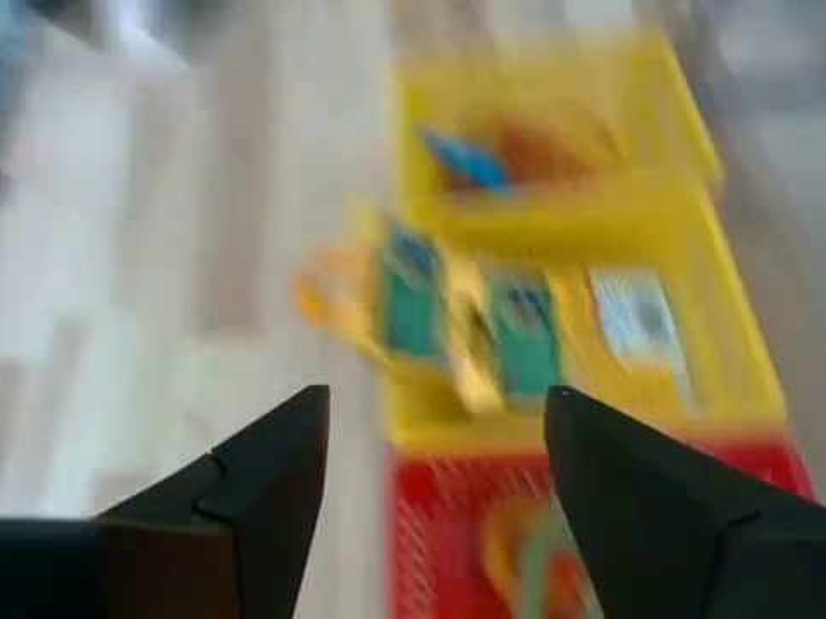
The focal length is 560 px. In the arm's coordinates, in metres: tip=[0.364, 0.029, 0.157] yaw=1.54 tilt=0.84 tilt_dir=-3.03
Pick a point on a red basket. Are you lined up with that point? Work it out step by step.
Red basket: pixel (446, 489)
Where the gripper would land if lowered straight down: (462, 513)
Gap right in the image ≈ -0.006 m
Gap up in the image ≈ 0.010 m
Image right, in the arm's axes = (cos(yaw), sin(yaw)) = (cos(1.54), sin(1.54)) = (0.031, 1.000)
Image up, in the arm's axes = (-sin(yaw), cos(yaw)) = (-1.000, 0.031)
Move = gap right * image right + gap up * image up = -0.006 * (0.031, 1.000) + 0.010 * (-1.000, 0.031) = (-0.010, -0.006) m
New position = tip + move = (0.364, 0.029) + (-0.010, -0.006) = (0.354, 0.023) m
Length of the move = sqrt((-0.010)^2 + (-0.006)^2) = 0.012 m
Lined up (within 0.02 m)? 0.012 < 0.02, so yes
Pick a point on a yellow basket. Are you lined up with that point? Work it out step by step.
Yellow basket: pixel (611, 79)
Where the gripper would land if lowered straight down: (462, 513)
Gap right in the image ≈ 0.103 m
Gap up in the image ≈ 0.244 m
Image right, in the arm's axes = (cos(yaw), sin(yaw)) = (cos(1.54), sin(1.54)) = (0.031, 1.000)
Image up, in the arm's axes = (-sin(yaw), cos(yaw)) = (-1.000, 0.031)
Move = gap right * image right + gap up * image up = 0.103 * (0.031, 1.000) + 0.244 * (-1.000, 0.031) = (-0.241, 0.111) m
New position = tip + move = (0.364, 0.029) + (-0.241, 0.111) = (0.123, 0.140) m
Length of the move = sqrt((-0.241)^2 + 0.111^2) = 0.265 m
Lined up (within 0.02 m)? 0.265 >= 0.02, so no
